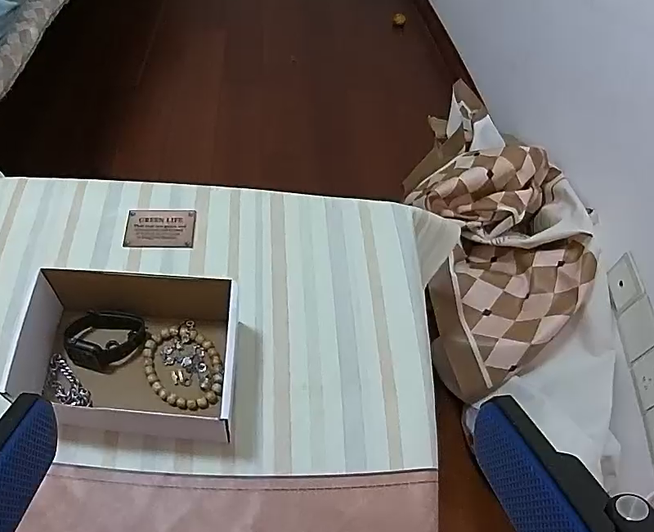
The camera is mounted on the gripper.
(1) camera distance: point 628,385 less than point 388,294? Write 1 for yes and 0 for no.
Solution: 0
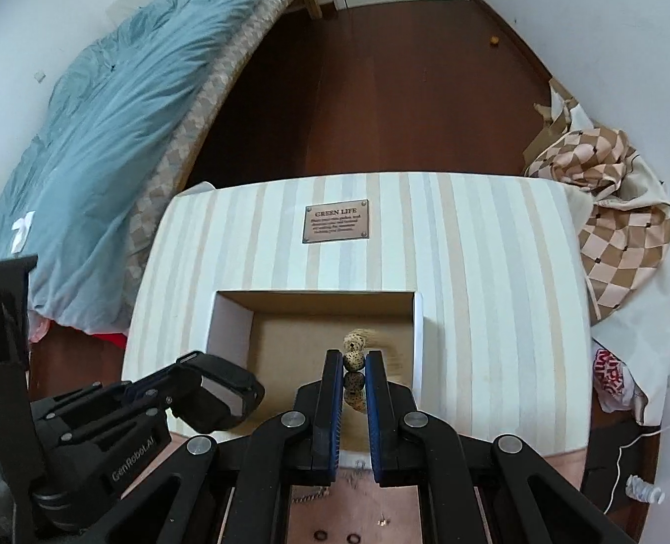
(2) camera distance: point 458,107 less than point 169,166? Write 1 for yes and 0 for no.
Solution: 0
